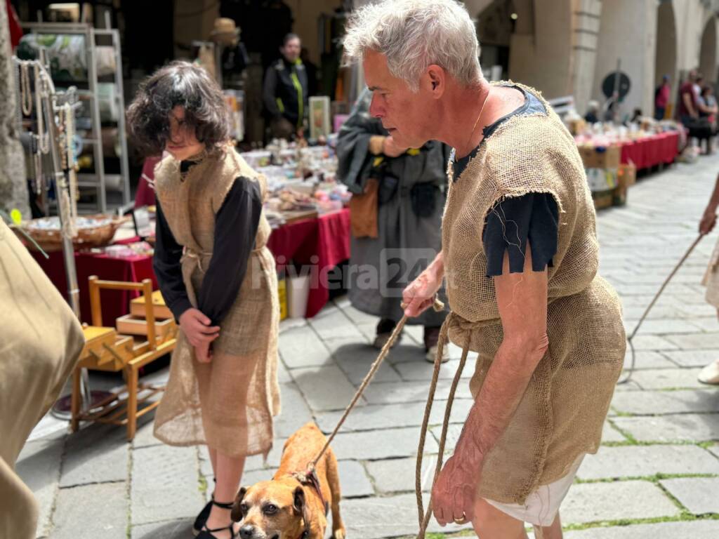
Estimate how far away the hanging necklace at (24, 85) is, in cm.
375.8
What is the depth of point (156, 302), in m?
3.793
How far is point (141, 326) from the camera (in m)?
3.691
